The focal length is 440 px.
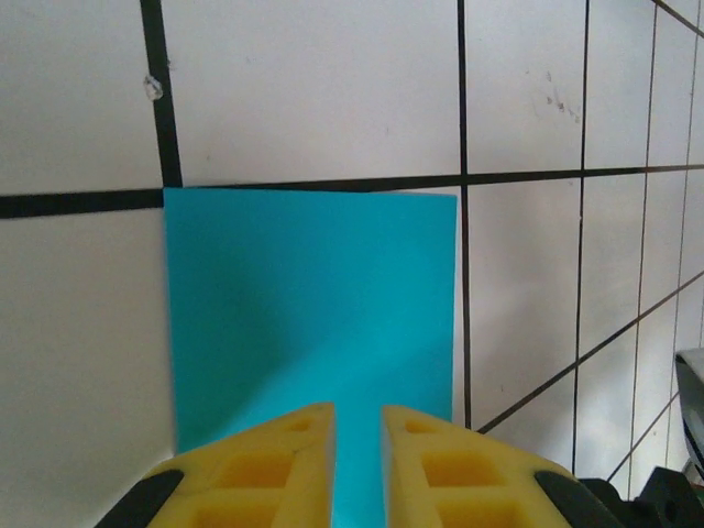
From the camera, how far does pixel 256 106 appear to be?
0.10m

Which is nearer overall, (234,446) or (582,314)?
(234,446)

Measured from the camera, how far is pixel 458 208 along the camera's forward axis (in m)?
0.15

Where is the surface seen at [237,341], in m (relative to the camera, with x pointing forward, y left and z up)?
(0.100, 0.026, -0.017)

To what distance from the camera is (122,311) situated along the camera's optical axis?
84 millimetres

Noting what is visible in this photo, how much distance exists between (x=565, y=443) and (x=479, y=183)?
163mm

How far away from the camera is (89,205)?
79 mm

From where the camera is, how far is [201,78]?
90 millimetres

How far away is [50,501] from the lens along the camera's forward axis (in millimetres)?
79

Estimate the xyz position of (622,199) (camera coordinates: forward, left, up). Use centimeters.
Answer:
(25.5, -16.1, 4.0)

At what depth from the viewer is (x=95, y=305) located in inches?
3.19

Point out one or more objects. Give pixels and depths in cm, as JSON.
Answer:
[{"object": "paper", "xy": [308, 308], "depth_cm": 11.3}]

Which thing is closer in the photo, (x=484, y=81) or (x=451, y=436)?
(x=451, y=436)

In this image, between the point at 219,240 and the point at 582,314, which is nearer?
the point at 219,240

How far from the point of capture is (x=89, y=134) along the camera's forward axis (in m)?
0.08

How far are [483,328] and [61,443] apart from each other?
0.14 metres

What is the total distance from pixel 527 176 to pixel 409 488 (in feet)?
0.50
